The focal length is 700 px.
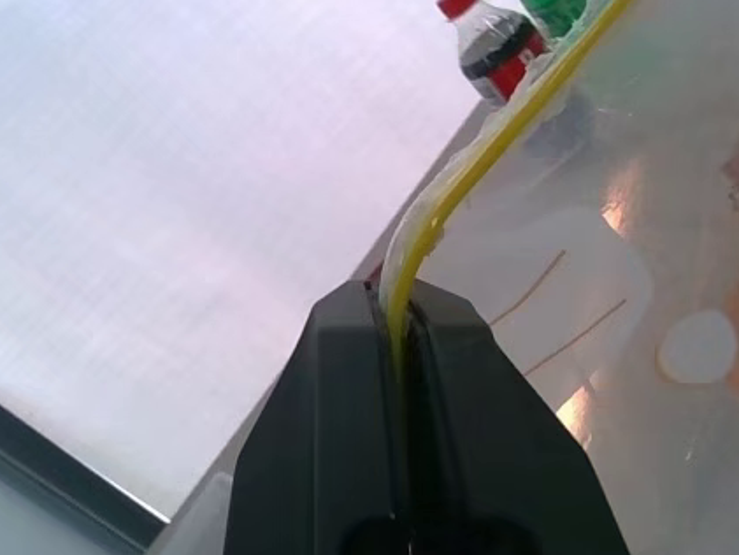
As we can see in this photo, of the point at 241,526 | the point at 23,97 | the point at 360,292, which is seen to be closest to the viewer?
the point at 241,526

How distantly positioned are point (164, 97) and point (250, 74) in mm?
114

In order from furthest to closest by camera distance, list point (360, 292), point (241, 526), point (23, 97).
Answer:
point (23, 97) → point (360, 292) → point (241, 526)

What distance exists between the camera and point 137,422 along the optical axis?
2.712 ft

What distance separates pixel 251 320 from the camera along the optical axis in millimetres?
886

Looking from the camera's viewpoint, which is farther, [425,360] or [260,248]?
[260,248]

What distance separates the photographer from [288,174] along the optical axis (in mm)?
896

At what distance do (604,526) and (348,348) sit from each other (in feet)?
0.099

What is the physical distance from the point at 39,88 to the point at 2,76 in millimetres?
40

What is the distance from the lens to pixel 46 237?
0.766 meters

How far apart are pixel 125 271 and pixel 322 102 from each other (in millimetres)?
335

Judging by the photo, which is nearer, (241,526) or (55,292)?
(241,526)

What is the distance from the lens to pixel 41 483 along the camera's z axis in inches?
29.75

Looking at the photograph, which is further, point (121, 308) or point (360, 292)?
point (121, 308)

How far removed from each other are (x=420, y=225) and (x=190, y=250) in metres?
0.783

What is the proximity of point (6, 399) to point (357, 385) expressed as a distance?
81.0cm

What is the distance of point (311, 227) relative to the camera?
917mm

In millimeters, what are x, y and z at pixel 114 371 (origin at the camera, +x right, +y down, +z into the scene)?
(-303, 112, 809)

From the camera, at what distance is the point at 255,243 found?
88.1 cm

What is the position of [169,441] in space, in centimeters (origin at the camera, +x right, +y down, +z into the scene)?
(-24.8, 20.2, 84.7)

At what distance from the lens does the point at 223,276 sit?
86.4 cm

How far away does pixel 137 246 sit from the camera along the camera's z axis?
0.813m

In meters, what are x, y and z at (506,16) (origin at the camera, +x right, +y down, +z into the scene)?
(0.096, -0.185, 0.492)
